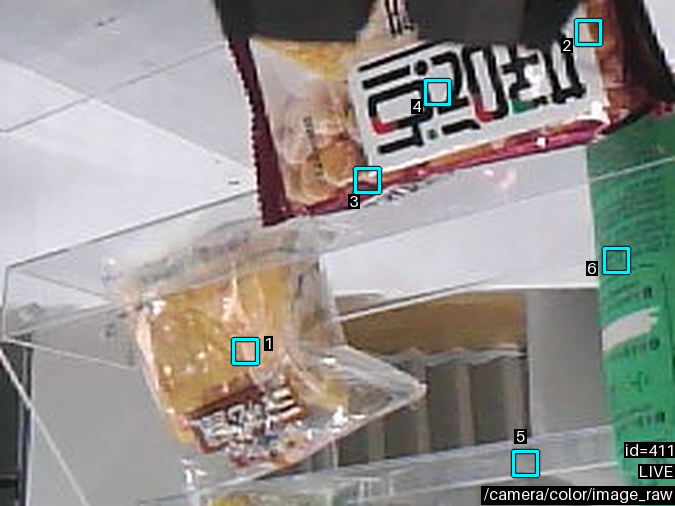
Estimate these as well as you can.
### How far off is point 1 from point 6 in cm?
16.3 cm.

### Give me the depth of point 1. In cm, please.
48.8 cm.

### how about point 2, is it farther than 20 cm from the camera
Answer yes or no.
Yes.

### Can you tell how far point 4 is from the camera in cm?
37.6 cm.

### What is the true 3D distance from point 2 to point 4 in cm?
4.9 cm.

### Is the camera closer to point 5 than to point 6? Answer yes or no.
No.

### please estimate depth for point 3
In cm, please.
39.6 cm.

